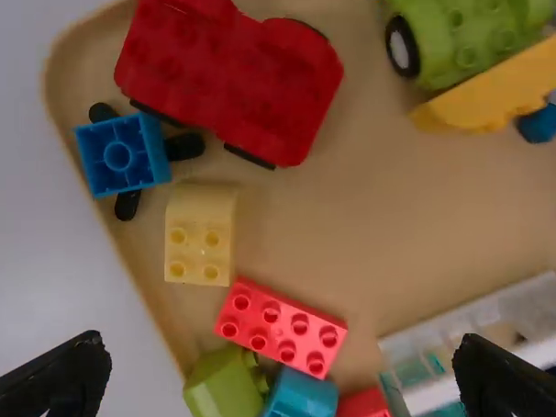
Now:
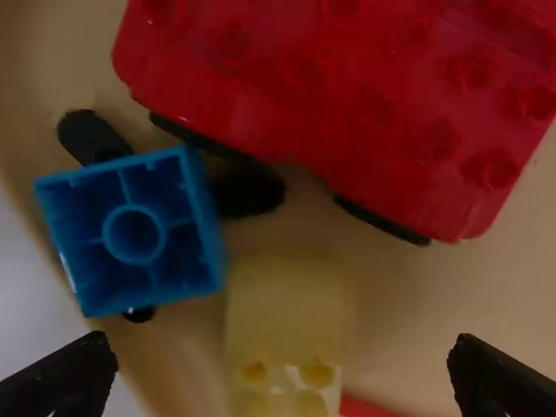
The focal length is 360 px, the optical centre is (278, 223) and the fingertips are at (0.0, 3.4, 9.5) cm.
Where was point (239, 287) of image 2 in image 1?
[175, 194]
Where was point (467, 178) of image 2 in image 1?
[287, 133]
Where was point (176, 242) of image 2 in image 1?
[139, 161]
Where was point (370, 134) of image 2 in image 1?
[237, 110]
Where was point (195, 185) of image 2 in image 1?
[147, 132]
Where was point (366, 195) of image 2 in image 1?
[236, 140]
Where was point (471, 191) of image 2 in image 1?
[290, 139]
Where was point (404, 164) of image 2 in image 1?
[253, 124]
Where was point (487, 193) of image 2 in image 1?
[300, 141]
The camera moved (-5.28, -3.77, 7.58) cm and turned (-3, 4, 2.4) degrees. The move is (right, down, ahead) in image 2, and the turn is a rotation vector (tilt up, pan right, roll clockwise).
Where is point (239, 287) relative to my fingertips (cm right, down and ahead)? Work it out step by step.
Match in image 1: (175, 194)
Lens distortion: small
Without the rotation = (175, 194) rotated by (3, -4, -2.4) degrees = (145, 179)
Parallax in y = 179 - 287 = -108 px
Pixels from centre = 179 - 223 = -44 px
Depth = (focal length · move down - pixels from centre · move ahead) / parallax = (360 · (-3.77) - (-44) · 7.58) / (-108) = (-1357.2 - (-333.52)) / (-108) = -1023.68 / (-108) = 9.5 cm
Right of the camera = (x - centre x) · depth / focal length = (239 - 278) · 9.5 / 360 = -1.0 cm
Down from the camera = (y - centre y) · depth / focal length = (287 - 223) · 9.5 / 360 = 1.7 cm
Offset = (right, down, depth) - fingertips = (-1.0, 1.7, 9.5) - (0.0, 3.4, 9.5) = (-1.0, -1.7, 0.0) cm
Would closing now pinch that exact spot? maybe
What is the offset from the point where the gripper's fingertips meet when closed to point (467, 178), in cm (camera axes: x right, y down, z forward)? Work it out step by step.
Match in image 1: (287, 133)
Lens distortion: small
Without the rotation = (287, 133) rotated by (3, -4, -2.4) degrees = (258, 113)
Parallax in x = 258 - 467 = -209 px
Pixels from centre = 258 - 278 = -20 px
Depth = (focal length · move right - pixels from centre · move ahead) / parallax = (360 · (-5.28) - (-20) · 7.58) / (-209) = (-1900.8 - (-151.6)) / (-209) = -1749.2 / (-209) = 8.4 cm
Right of the camera = (x - centre x) · depth / focal length = (467 - 278) · 8.4 / 360 = 4.4 cm
Down from the camera = (y - centre y) · depth / focal length = (178 - 223) · 8.4 / 360 = -1.1 cm
Offset = (right, down, depth) - fingertips = (4.4, -1.1, 8.4) - (0.0, 3.4, 9.5) = (4.4, -4.5, -1.1) cm
Would closing now pinch that exact spot? no
